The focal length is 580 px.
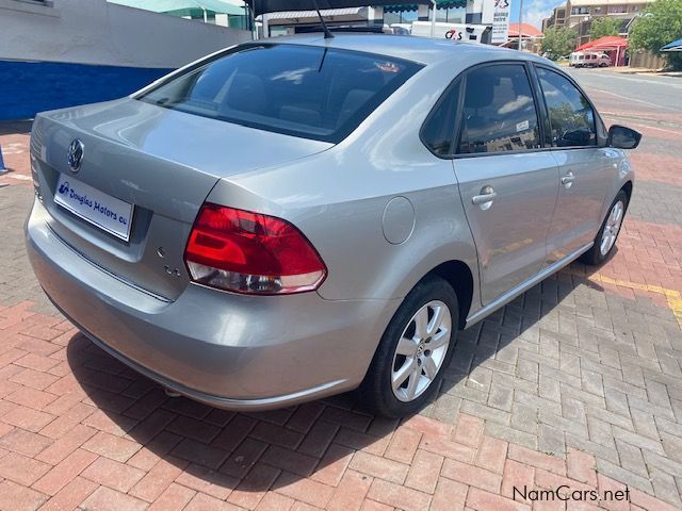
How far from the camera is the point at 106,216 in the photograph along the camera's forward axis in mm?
2307

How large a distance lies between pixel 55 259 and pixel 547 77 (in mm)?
3013

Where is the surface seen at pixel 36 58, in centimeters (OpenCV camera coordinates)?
(-528, -343, 1012)

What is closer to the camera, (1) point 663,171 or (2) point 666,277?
(2) point 666,277

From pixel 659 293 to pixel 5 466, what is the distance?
456cm

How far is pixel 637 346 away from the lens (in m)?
3.77

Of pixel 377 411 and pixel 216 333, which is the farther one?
pixel 377 411

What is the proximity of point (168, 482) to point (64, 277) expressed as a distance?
95 centimetres

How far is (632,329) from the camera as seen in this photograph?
399cm

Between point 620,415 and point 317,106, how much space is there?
2.20m

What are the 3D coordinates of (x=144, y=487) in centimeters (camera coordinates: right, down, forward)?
(-77, 90, 228)

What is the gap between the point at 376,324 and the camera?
2318mm

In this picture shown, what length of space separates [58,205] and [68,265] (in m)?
0.32

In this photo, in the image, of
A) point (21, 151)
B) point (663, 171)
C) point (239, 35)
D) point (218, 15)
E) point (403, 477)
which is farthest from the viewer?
point (218, 15)

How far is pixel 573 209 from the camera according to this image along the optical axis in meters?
3.88

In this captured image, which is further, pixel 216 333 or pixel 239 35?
pixel 239 35

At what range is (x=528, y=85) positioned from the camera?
3.43 meters

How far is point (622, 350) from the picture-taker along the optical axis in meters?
3.69

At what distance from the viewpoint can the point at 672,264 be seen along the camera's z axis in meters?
5.32

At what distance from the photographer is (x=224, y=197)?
1931mm

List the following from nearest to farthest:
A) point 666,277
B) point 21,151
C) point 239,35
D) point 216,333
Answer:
point 216,333
point 666,277
point 21,151
point 239,35

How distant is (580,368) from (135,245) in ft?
8.51

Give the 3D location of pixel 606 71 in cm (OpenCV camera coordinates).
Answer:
(2917, -2017, 6397)
